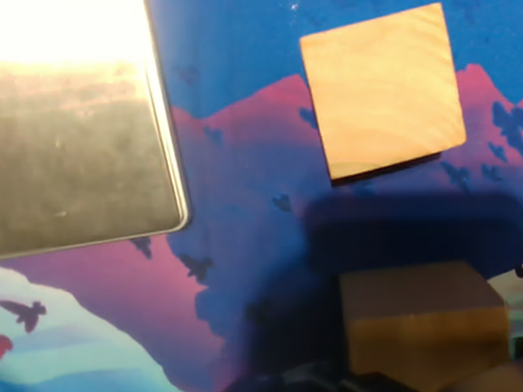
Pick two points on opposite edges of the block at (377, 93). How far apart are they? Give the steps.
True size ~ 4.8 cm
Endpoints: (315, 109), (454, 74)
Size in the image = sqrt((454 - 315)**2 + (109 - 74)**2) = 143 px
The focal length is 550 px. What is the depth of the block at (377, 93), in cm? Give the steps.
Depth = focal length * true size / size in the image = 550 * 4.8 / 143 = 18.5 cm
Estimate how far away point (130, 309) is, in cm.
24.9
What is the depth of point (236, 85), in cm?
23.0
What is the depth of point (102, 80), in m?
0.215
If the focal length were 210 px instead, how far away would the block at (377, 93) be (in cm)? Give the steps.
Depth = focal length * true size / size in the image = 210 * 4.8 / 143 = 7.0 cm
